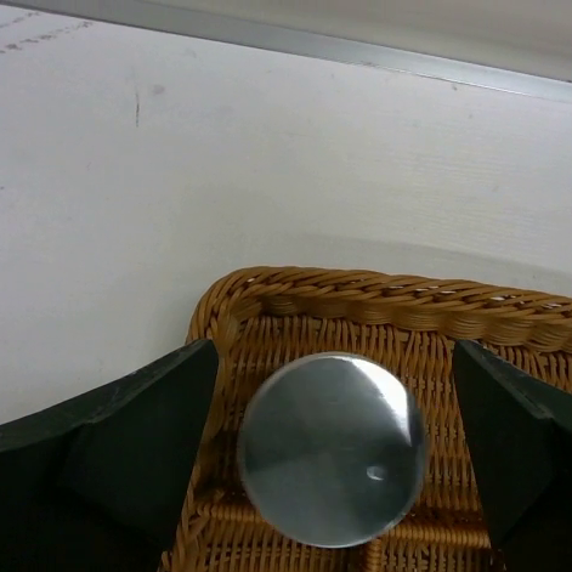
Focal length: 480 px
Input: Do you know how wide the silver-capped condiment bottle at (x=333, y=451) is? Give it in cm. Use a full sentence.
Output: The width across the silver-capped condiment bottle at (x=333, y=451) works out to 5.8 cm.
Input: For my depth test, please say which of the brown wicker tray at (x=454, y=310) and the silver-capped condiment bottle at (x=333, y=451) is the farther object. Use a full sentence.
Output: Of the brown wicker tray at (x=454, y=310) and the silver-capped condiment bottle at (x=333, y=451), the one farther from the camera is the brown wicker tray.
